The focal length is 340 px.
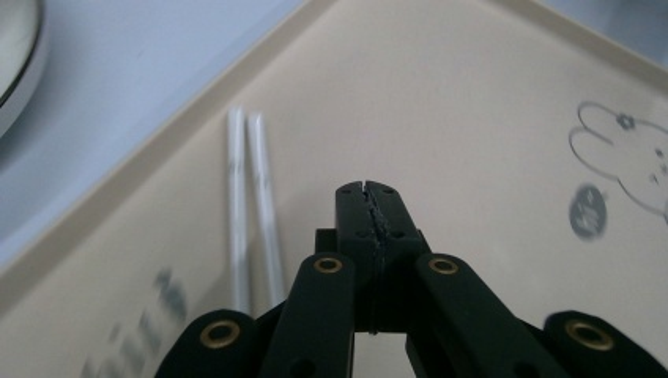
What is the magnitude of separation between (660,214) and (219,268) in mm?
213

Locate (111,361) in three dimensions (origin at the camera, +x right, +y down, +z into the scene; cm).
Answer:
(-7.7, 6.0, 11.7)

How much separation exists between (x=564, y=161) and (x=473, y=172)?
0.175ft

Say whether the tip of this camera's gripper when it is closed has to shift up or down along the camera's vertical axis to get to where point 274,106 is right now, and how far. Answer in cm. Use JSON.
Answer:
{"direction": "up", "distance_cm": 4.7}

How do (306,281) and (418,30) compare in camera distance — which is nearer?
(306,281)

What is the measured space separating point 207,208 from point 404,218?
92 millimetres

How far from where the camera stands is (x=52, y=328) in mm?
119

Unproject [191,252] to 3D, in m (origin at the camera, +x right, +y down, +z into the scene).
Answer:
(-0.056, 0.026, 0.135)

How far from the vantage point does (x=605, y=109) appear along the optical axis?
19.6 cm

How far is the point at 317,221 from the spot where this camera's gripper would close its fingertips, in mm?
39

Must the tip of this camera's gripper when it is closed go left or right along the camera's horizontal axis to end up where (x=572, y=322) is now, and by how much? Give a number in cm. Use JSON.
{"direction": "right", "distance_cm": 3.0}

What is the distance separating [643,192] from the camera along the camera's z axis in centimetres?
17.5

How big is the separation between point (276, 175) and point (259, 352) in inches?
4.15

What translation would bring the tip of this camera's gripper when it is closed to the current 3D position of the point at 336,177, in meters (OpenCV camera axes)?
(-0.009, -0.012, 0.045)

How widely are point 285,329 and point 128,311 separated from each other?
0.10 meters

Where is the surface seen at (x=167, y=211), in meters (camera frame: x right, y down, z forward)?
(-0.068, 0.010, 0.141)

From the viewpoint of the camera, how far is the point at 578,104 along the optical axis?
0.20m

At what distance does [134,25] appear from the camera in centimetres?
18.2

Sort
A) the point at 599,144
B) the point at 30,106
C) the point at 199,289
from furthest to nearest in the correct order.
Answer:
the point at 599,144, the point at 30,106, the point at 199,289

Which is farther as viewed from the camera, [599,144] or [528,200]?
[599,144]

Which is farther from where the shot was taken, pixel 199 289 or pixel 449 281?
pixel 199 289

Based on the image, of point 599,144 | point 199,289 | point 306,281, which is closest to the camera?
point 306,281

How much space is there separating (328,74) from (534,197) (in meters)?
0.12

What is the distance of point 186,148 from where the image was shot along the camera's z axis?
15.3cm

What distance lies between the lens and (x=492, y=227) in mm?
156

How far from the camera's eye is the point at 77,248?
0.13 m

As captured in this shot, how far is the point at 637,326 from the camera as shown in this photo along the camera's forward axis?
14.6 cm
